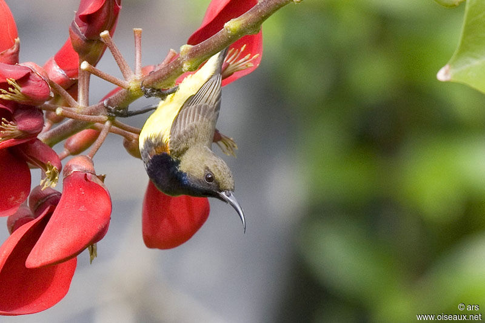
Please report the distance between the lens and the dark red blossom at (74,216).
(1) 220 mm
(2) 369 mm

2

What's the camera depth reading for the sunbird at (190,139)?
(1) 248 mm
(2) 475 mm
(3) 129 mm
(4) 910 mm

2

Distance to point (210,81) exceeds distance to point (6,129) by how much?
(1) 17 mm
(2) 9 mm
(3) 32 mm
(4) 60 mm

4

